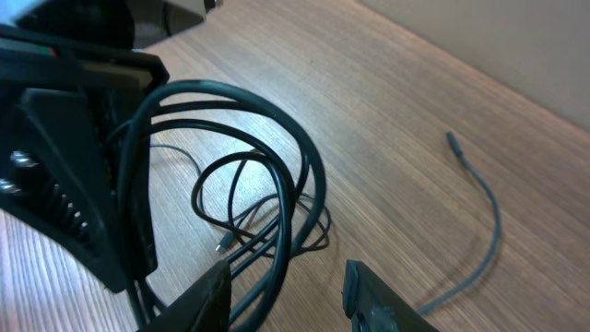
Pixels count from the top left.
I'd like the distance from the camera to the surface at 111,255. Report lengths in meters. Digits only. 0.116
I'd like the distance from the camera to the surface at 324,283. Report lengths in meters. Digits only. 0.287
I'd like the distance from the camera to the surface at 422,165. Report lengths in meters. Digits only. 0.329
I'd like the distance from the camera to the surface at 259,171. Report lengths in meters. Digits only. 0.356
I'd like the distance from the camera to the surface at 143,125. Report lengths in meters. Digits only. 0.121
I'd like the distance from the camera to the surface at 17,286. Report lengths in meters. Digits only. 0.331
